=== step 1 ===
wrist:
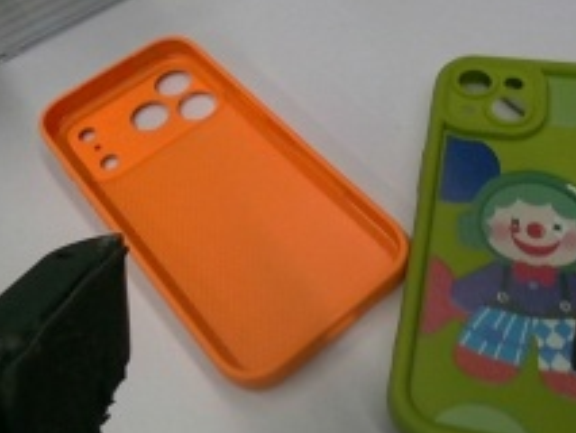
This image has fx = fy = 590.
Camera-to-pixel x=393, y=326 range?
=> Around 18.7 cm.
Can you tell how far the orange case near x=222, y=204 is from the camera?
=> Around 22.1 cm.
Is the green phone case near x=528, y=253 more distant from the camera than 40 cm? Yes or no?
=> No.
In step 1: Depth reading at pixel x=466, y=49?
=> Around 25.3 cm.
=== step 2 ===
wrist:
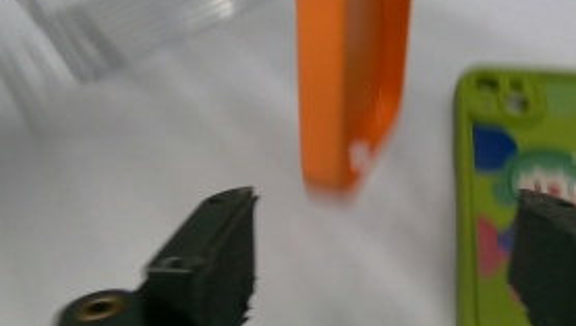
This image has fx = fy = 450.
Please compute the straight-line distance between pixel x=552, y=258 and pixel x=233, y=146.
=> Around 17.5 cm.
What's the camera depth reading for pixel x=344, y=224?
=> Around 19.0 cm.
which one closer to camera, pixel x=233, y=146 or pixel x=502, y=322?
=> Pixel x=502, y=322.
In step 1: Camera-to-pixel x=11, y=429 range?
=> Around 6.3 cm.
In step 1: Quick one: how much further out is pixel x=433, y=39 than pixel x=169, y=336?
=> Around 6.3 cm.
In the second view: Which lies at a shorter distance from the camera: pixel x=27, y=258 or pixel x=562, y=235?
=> Pixel x=562, y=235.
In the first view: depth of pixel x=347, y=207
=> Around 21.2 cm.
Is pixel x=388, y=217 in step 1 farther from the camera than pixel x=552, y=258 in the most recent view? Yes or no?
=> Yes.
